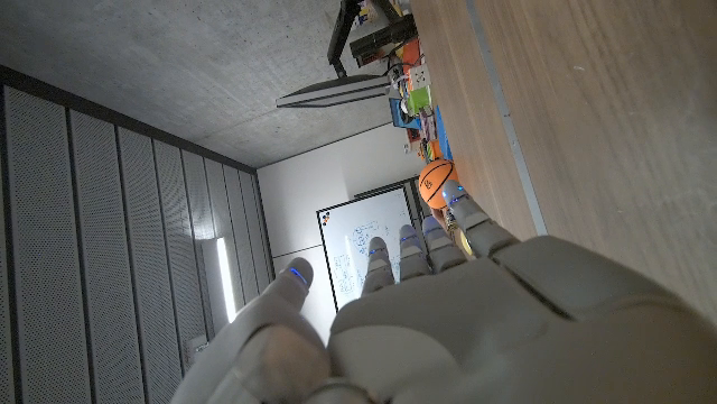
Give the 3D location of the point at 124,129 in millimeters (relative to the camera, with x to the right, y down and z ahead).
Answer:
(-1243, -412, 1314)

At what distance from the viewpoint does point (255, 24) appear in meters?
1.121

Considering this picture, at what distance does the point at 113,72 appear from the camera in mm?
1167

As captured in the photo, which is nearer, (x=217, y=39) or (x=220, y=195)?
(x=217, y=39)

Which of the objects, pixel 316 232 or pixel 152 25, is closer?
pixel 152 25

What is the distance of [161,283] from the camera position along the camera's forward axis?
1.316 m

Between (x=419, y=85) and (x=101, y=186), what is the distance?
4.774 ft

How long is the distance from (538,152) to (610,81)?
8.5 centimetres

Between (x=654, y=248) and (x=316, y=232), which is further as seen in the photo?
(x=316, y=232)

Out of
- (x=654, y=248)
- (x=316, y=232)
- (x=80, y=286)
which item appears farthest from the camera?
(x=316, y=232)

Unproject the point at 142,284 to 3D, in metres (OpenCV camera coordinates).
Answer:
(-1.070, 0.317, 1.225)

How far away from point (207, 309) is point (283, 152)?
130.2 centimetres

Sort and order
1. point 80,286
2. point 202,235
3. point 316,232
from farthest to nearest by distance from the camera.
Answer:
1. point 316,232
2. point 202,235
3. point 80,286

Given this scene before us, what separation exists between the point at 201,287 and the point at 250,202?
0.846 metres

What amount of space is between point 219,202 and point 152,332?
887mm

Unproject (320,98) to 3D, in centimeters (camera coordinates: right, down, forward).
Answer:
(-12.6, -34.7, 80.7)

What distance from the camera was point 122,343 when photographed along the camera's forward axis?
3.566 feet

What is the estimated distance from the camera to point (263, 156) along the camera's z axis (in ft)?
7.353

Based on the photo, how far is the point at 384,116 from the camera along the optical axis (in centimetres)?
211.9

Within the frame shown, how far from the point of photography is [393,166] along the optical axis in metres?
2.190

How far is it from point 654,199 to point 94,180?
1695 mm

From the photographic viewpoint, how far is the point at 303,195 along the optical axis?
231.8 cm

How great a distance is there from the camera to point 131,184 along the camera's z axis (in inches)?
50.61
